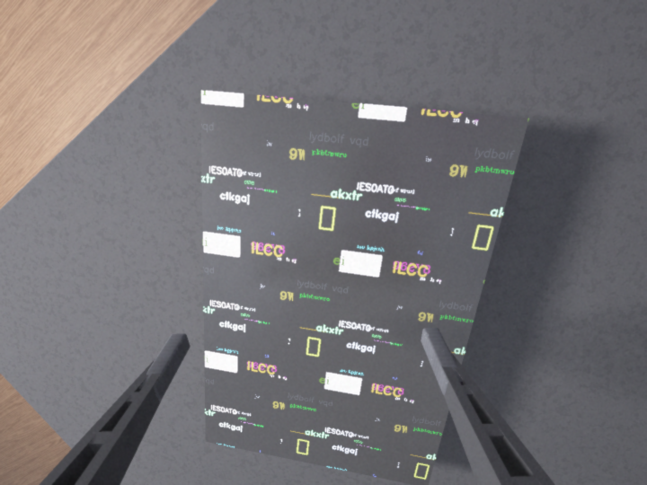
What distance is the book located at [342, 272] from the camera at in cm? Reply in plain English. About 15.0 cm from the camera.
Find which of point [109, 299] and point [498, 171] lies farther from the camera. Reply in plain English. Farther: point [109, 299]
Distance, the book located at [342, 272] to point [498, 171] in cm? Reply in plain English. Straight line: 8.7 cm.
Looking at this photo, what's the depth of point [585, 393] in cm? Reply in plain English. Its depth is about 17.4 cm.
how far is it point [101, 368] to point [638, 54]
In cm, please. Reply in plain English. 37.7 cm
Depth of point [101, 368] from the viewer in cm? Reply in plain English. Point [101, 368] sits about 21.9 cm away.
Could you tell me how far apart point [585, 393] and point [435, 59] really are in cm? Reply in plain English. Estimated: 21.5 cm.
